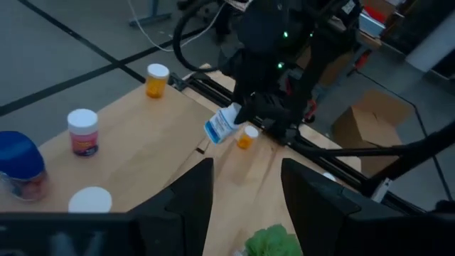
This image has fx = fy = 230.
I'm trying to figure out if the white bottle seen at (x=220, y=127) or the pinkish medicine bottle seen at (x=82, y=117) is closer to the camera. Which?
the pinkish medicine bottle
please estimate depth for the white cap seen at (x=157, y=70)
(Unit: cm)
~50.2 centimeters
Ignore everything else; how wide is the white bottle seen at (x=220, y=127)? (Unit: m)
~0.050 meters
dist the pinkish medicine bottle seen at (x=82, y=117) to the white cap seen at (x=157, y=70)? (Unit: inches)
~8.3 inches
